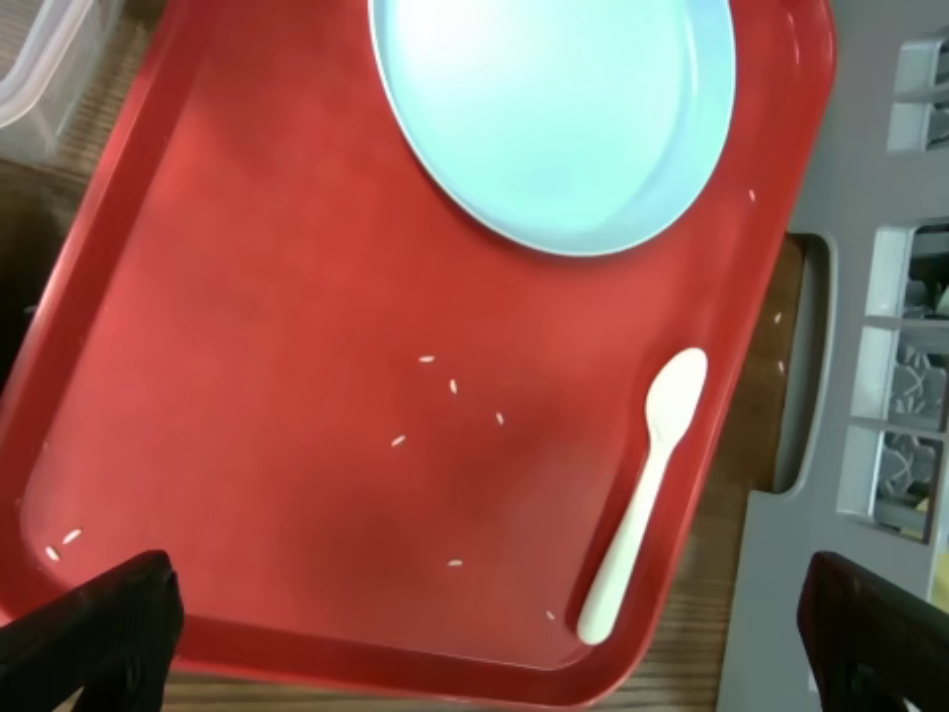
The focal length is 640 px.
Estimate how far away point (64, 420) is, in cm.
22.0
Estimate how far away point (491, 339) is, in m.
0.291
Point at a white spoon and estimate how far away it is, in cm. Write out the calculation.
Location: (677, 388)
Opposite edges: (582, 639), (691, 348)
Size in pixels = √((691 − 582)² + (639 − 348)²) = 311 px
Actual size ≈ 15.7 cm
Depth = focal length × actual size / size in pixels = 640 × 15.7 / 311 = 32.3 cm
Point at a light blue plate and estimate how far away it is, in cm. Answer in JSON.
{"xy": [562, 97], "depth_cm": 29.6}
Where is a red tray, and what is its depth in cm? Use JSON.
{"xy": [277, 267], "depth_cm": 24.8}
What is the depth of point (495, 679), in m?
0.300
